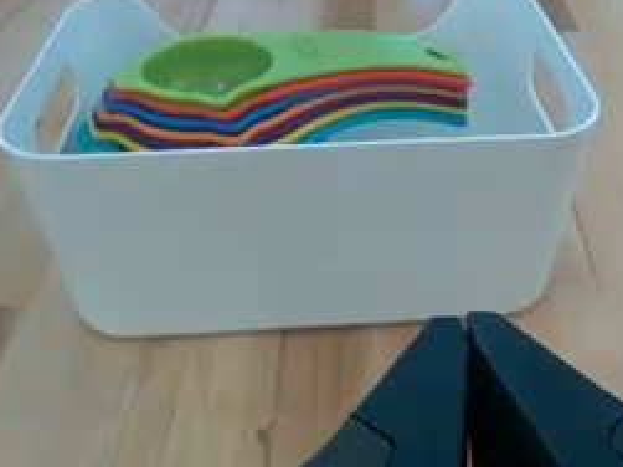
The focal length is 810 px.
(1) Judge whether pixel (130, 349) lies more than 0.2 m away from the camera. Answer yes or no.
Solution: yes
(2) Is it pixel (224, 130) or pixel (537, 130) that's farther from the camera? Tell me briefly.
Solution: Farther: pixel (537, 130)
(3) How much distance separates the camera from pixel (142, 217)? Tell me briefly.
Solution: Pixel (142, 217) sits about 0.267 m away.
(4) What is the distance between the camera and pixel (142, 73)? Tell me briefly.
Solution: Roughly 0.309 m.
(5) i need the depth for pixel (177, 88)
Tell me briefly.
Solution: 0.298 m.
(6) how far pixel (177, 88) from pixel (537, 130)
Tell me briefly.
Solution: About 0.151 m.
(7) What's the camera depth reading for pixel (130, 90)? Tell me briefly.
Solution: Estimated at 0.302 m.
(8) How distant is pixel (130, 90) from pixel (130, 349)? Tell me briefly.
Solution: The distance is about 0.095 m.
